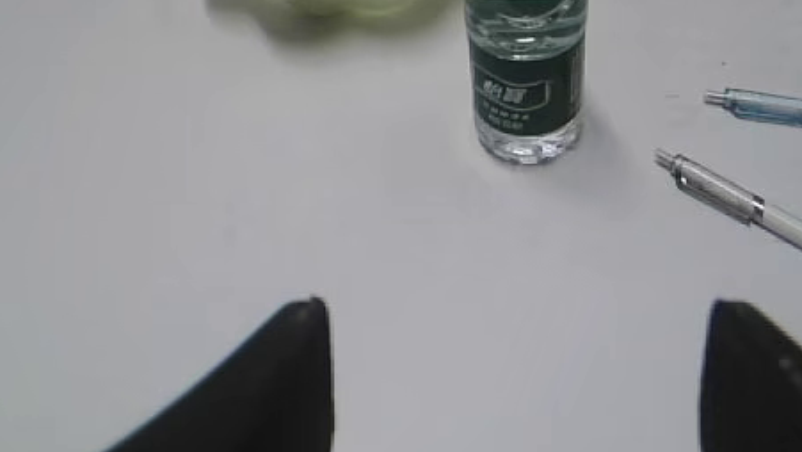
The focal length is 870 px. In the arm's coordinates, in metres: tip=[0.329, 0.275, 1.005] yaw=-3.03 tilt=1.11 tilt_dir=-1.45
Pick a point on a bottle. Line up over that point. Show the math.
Bottle: at (527, 34)
Going straight down, the gripper lands: below the image
Error right in the image ≈ 0.008 m
Error up in the image ≈ 0.237 m
Image right, in the arm's axes = (cos(yaw), sin(yaw)) = (cos(-3.03), sin(-3.03)) = (-0.994, -0.111)
Image up, in the arm's axes = (-sin(yaw), cos(yaw)) = (0.111, -0.994)
Move = error right × image right + error up × image up = 0.008 × (-0.994, -0.111) + 0.237 × (0.111, -0.994) = (0.018, -0.236) m
Target = tip + move = (0.329, 0.275) + (0.018, -0.236) = (0.347, 0.039) m
Distance to move = √(0.018² + (-0.236)²) = 0.237 m
Already lined up (within 0.02 m)? 0.237 ≥ 0.02, so no
